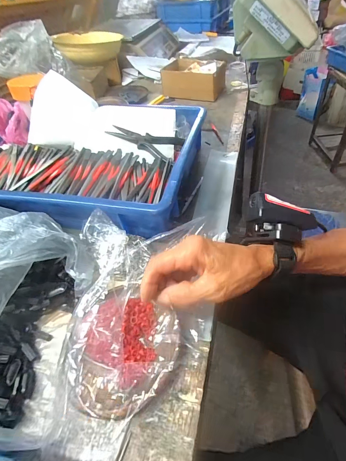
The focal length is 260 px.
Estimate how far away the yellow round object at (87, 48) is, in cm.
76.9
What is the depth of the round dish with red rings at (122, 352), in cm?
25.3
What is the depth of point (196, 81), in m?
0.673
